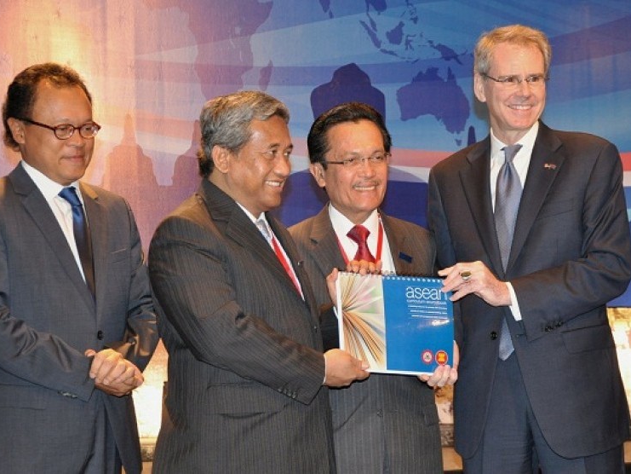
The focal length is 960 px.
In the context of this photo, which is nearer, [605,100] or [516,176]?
[516,176]

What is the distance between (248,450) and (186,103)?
279cm

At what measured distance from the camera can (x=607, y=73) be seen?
5477 mm

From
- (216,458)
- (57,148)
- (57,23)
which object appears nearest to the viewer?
(216,458)

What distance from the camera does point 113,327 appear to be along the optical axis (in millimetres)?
3179

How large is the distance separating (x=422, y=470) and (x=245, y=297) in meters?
0.88

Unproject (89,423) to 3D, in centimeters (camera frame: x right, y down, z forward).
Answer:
(-72, 59, 305)

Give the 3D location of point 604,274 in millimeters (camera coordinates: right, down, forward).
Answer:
(950, 122, 3155)

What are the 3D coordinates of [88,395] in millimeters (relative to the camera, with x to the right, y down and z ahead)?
(-706, 495, 2988)

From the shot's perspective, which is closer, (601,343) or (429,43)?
(601,343)

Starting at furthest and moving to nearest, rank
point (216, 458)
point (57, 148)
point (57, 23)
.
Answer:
point (57, 23)
point (57, 148)
point (216, 458)

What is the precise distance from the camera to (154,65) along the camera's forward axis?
201 inches

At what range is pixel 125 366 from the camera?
3.01 metres

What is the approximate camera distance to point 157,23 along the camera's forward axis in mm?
5089

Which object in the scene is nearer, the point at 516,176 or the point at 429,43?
the point at 516,176

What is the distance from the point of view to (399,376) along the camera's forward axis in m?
3.24

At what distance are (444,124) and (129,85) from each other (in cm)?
173

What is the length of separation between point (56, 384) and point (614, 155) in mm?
1999

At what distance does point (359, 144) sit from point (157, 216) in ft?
6.67

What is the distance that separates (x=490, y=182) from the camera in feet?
11.1

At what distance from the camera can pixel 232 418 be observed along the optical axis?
2725 millimetres

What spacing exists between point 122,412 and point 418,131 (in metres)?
2.75

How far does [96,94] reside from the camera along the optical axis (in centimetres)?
506
